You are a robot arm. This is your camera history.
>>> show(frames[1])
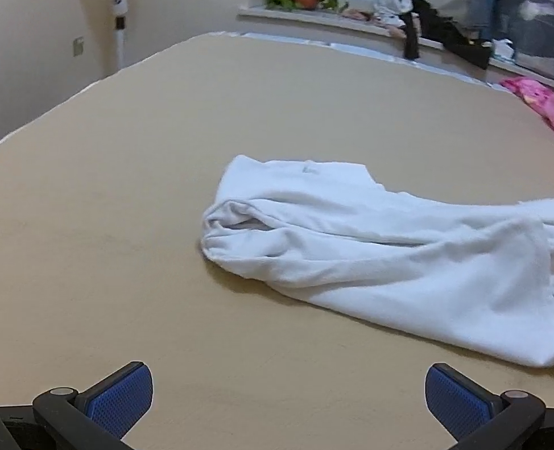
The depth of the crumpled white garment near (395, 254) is 39.1 centimetres.
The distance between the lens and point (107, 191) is 47.7 centimetres.
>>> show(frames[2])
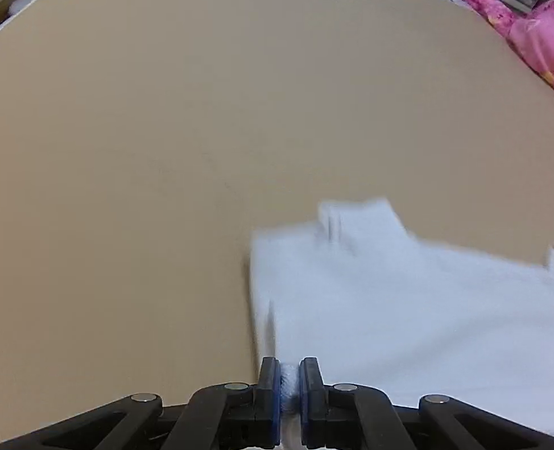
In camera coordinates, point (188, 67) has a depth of 53.3 centimetres.
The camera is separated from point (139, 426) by 7.9 centimetres.
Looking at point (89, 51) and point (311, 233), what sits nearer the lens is point (311, 233).
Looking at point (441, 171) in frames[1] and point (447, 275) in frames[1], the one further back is point (441, 171) in frames[1].
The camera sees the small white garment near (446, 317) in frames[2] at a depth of 34.5 centimetres.
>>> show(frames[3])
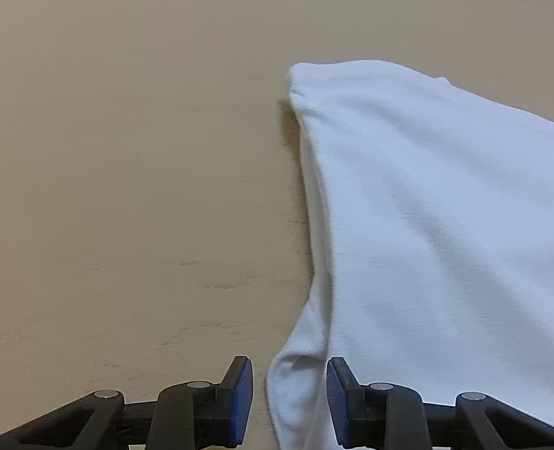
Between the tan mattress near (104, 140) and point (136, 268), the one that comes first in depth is point (136, 268).
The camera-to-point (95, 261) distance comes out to 22.8 centimetres.
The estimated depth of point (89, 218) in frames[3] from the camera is 24.4 centimetres.
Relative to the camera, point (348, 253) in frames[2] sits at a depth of 36.5 centimetres.
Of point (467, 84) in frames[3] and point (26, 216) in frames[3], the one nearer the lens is point (26, 216) in frames[3].
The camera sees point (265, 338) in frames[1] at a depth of 32.1 centimetres.
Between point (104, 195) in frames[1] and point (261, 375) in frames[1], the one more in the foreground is point (261, 375) in frames[1].
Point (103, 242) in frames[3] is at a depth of 23.5 centimetres.
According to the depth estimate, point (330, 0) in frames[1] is 221.1 centimetres from the camera.
